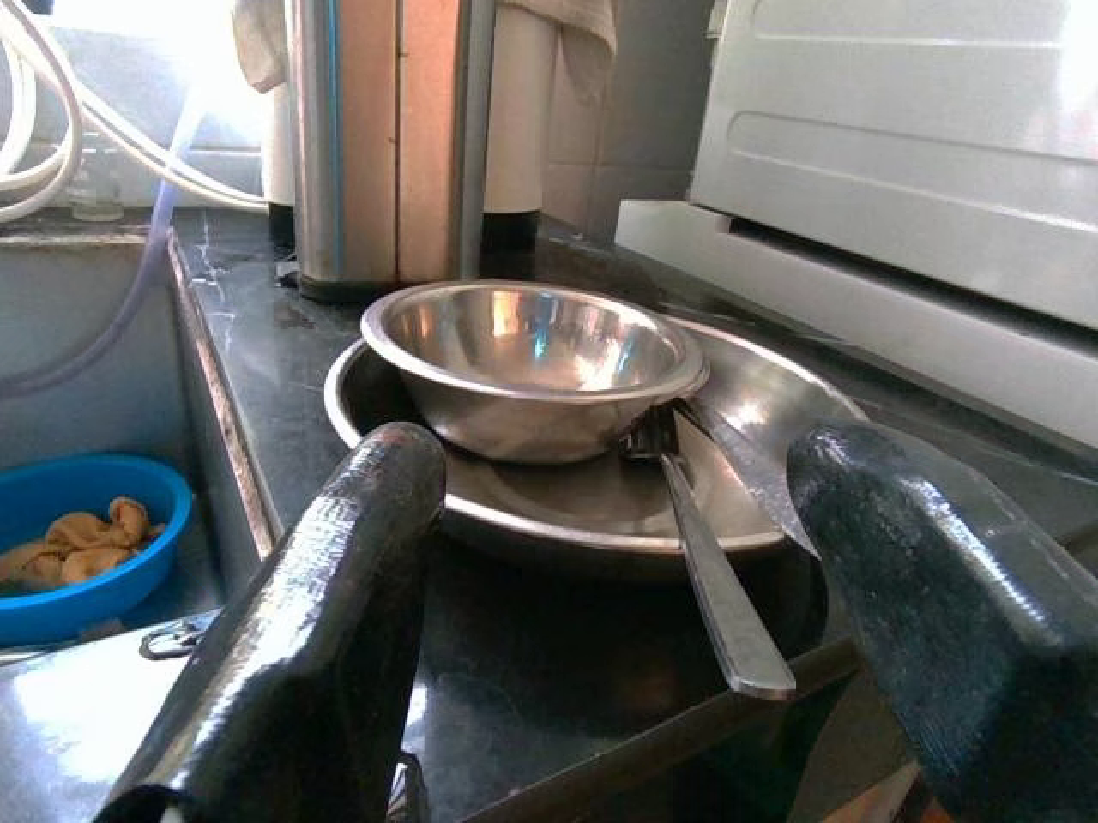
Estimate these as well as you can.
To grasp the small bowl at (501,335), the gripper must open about 10.0 centimetres.
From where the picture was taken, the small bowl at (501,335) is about 27.1 centimetres away.
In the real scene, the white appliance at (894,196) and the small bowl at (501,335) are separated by 29.2 centimetres, point to point.
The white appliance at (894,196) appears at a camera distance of 41.8 centimetres.
